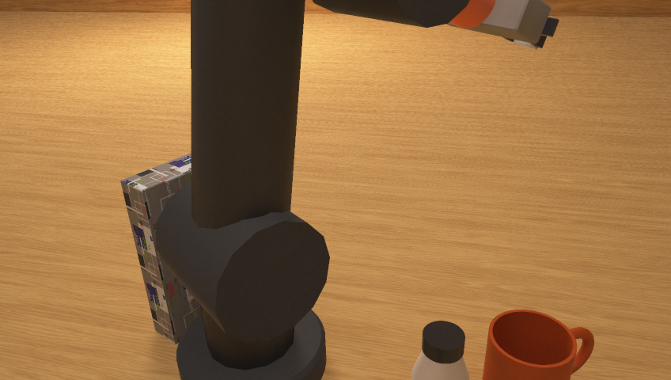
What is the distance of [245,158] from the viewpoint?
1.316ft

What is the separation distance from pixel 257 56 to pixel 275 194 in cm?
11.0

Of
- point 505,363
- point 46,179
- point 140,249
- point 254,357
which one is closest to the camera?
point 505,363

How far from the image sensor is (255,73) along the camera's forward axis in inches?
14.95

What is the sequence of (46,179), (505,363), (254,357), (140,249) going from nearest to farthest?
(505,363) → (254,357) → (140,249) → (46,179)

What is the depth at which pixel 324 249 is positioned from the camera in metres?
0.456

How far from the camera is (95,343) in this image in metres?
0.569

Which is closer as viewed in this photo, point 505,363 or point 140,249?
point 505,363

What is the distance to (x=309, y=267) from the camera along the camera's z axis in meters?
0.452

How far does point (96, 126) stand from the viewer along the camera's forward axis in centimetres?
119.2

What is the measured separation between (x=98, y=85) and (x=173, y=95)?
27.4 cm

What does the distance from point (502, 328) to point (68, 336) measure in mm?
452

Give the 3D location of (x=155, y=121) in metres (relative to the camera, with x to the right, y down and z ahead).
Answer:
(-0.407, -0.155, 1.209)

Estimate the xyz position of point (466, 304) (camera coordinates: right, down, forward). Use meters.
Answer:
(0.149, 0.130, 0.609)

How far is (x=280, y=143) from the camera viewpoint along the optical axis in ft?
1.351

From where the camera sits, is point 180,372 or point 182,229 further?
point 180,372

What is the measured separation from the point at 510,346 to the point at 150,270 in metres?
0.356

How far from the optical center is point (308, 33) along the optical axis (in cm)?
209.5

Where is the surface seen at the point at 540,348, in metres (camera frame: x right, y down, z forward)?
(0.188, 0.146, 0.492)

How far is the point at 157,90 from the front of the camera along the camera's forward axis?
56.47 inches

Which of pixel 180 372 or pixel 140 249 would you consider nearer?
pixel 180 372

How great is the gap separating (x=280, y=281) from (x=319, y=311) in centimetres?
18.3

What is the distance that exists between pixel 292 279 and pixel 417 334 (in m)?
0.191
